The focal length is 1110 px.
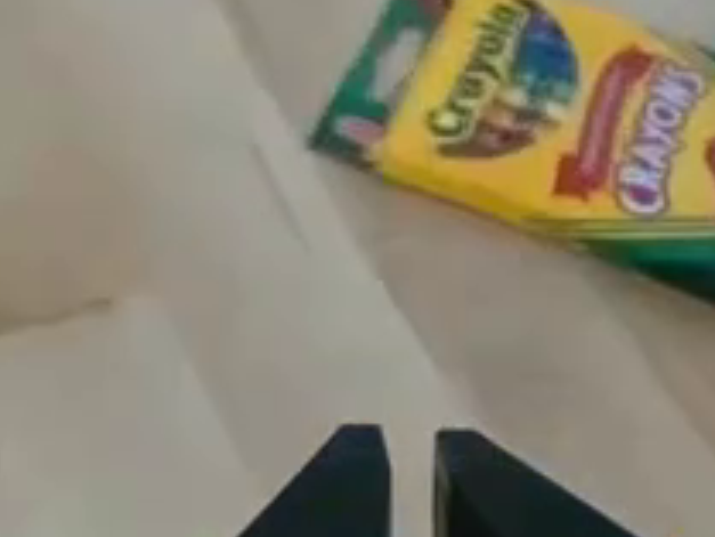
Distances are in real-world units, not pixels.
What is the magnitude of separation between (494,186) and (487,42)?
46 millimetres

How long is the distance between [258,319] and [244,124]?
0.06 m

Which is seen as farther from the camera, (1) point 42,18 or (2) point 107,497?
(1) point 42,18

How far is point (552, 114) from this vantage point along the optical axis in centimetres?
26.5

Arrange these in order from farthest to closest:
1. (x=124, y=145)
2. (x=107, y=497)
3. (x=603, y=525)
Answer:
(x=124, y=145) → (x=107, y=497) → (x=603, y=525)

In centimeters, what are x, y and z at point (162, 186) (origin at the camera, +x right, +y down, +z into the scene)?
(-4.5, -1.9, 25.3)

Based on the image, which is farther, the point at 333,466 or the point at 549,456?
the point at 549,456

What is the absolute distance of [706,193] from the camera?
256 millimetres

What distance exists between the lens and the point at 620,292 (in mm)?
251

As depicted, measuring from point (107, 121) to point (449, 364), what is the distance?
100 mm

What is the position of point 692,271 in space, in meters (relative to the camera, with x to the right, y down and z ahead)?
(0.073, 0.001, 0.245)

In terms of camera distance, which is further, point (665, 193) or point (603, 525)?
point (665, 193)

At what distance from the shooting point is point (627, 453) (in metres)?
0.23

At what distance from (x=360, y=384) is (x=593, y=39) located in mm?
112

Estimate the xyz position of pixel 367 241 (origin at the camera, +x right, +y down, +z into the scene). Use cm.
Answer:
(0.2, -0.6, 25.1)

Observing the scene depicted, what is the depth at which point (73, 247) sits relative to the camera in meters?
0.24

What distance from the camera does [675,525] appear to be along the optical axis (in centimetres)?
22.0

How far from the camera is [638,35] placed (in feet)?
0.93

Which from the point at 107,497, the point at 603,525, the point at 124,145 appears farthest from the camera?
the point at 124,145

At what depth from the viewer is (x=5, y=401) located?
0.22m

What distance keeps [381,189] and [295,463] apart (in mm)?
73

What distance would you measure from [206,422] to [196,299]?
29mm

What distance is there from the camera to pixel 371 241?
9.87 inches
